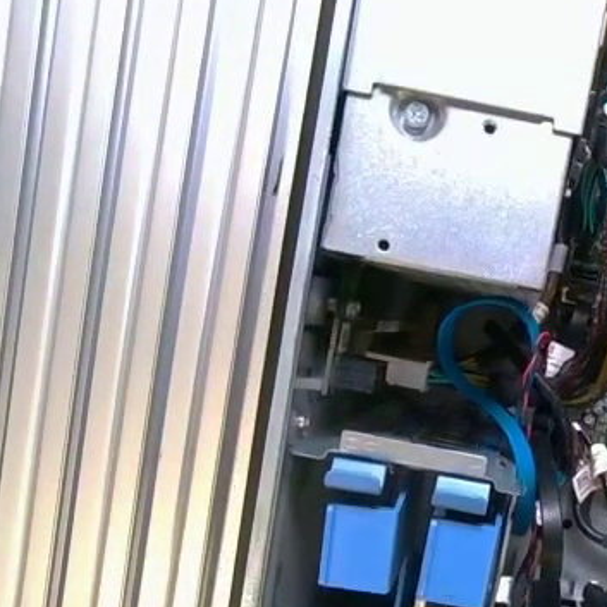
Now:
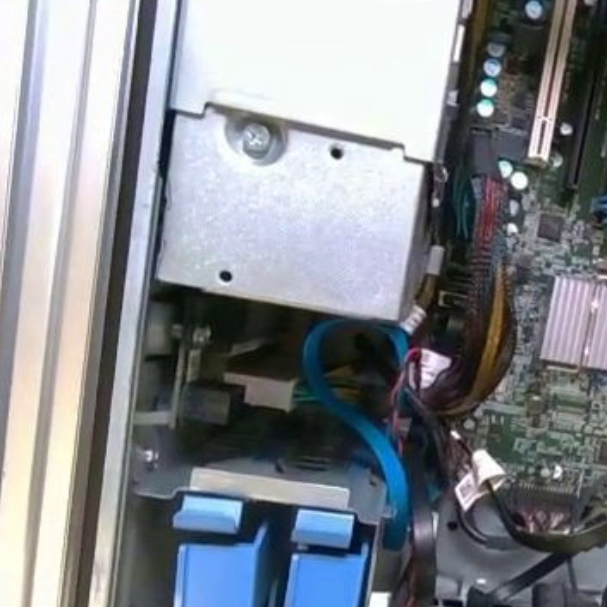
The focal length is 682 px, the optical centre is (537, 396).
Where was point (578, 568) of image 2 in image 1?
out of view
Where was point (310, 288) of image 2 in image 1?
[460, 256]
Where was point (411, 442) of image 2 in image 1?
[537, 429]
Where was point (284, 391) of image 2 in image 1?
[420, 371]
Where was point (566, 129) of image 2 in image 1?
out of view
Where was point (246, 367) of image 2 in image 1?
[386, 349]
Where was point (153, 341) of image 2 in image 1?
[312, 312]
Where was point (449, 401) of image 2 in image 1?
[575, 389]
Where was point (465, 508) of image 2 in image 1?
[580, 502]
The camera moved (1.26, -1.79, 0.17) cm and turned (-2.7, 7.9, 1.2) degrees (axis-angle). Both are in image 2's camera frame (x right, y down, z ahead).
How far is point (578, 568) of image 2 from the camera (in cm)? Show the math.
Match in image 1: out of view, so can't triangulate
Estimated depth ≈ 35.9 cm
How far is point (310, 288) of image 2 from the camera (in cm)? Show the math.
Match in image 1: (460, 256)
Lens distortion: small
Corrected for the turn = (460, 256) rotated by (2.7, -7.9, -1.2) degrees = (358, 221)
Shift in y = 221 − 288 = -67 px
Pixels from centre = 221 − 396 = -175 px
Depth = (focal length × move down − pixels from centre × move ahead) ÷ shift = (682 × (-1.79) − (-175) × 0.17) ÷ (-67) = (-1220.78 − (-29.75)) ÷ (-67) = -1191.03 ÷ (-67) = 17.8 cm
